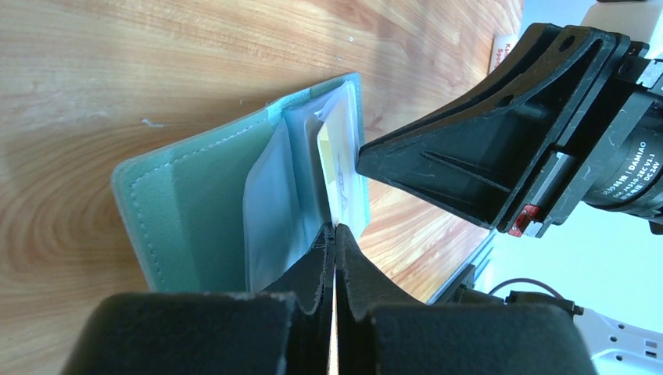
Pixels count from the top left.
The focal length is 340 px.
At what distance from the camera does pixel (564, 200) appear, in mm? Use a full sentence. From the lens, pixel (564, 200) is about 160 mm away.
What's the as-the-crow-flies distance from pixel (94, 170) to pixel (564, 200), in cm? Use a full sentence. The estimated distance from pixel (564, 200) to pixel (94, 170) is 19.2 cm.
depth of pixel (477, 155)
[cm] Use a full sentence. The distance between the lens and pixel (477, 155) is 17.3 cm.
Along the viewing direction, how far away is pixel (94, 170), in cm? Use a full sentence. Looking through the camera, pixel (94, 170) is about 10.0 cm away.
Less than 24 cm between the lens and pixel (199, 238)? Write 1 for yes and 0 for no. 1
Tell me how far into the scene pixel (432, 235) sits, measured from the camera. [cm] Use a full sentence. The range from the camera to pixel (432, 235) is 38.1 cm.
